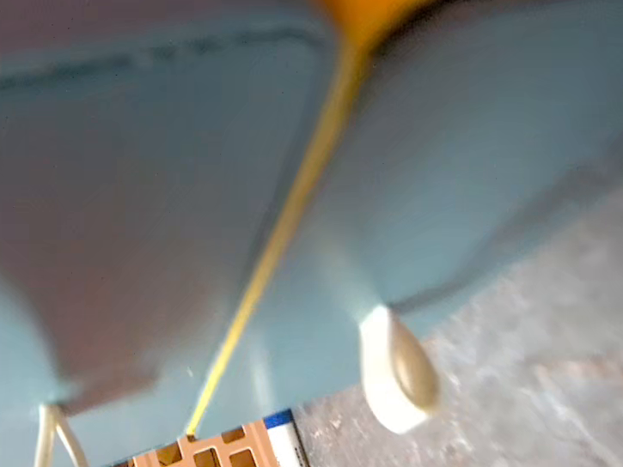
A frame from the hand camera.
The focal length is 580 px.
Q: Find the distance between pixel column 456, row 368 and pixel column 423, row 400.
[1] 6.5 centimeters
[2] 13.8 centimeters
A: 1
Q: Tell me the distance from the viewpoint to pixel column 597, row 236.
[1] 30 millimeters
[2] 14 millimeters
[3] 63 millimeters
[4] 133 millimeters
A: 4
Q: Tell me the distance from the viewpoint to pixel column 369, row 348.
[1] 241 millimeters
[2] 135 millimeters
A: 2
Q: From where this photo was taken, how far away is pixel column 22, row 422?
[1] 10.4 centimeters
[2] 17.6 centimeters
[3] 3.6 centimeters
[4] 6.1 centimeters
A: 1
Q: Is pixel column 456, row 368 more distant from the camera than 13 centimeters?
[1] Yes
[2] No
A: 1
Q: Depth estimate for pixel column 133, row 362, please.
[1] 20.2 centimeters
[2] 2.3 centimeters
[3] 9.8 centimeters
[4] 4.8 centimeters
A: 3
